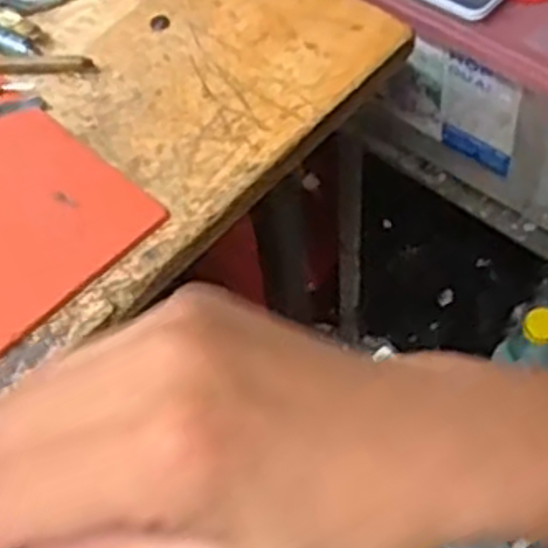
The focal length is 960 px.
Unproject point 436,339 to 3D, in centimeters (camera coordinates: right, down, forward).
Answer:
(16.3, 6.6, 96.3)

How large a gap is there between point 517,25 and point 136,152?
0.775 ft

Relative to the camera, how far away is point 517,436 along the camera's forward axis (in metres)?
0.262

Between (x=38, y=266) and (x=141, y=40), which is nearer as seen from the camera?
(x=38, y=266)

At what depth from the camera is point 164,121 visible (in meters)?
0.506

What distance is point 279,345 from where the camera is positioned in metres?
0.257

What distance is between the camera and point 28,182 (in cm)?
48.3

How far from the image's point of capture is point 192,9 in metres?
0.546

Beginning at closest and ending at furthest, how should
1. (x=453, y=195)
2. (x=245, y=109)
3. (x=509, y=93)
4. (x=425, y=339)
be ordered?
1. (x=245, y=109)
2. (x=509, y=93)
3. (x=453, y=195)
4. (x=425, y=339)

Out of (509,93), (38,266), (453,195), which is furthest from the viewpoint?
(453,195)

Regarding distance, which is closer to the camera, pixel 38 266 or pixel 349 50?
pixel 38 266

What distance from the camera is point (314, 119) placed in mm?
499

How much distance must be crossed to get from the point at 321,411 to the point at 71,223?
0.261 meters

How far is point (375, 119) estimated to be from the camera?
0.691 metres

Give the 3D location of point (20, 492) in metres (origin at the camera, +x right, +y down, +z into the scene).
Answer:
(-0.059, 0.051, 0.221)

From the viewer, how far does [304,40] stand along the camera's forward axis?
0.528 meters

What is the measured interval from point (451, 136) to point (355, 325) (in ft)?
1.337

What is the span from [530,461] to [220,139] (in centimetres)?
28.3

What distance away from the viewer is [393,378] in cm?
27.0

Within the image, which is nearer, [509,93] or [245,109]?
[245,109]

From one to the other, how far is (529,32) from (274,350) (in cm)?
37.5

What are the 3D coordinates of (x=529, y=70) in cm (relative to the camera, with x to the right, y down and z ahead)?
(14.3, -11.4, 54.6)

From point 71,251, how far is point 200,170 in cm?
7.8
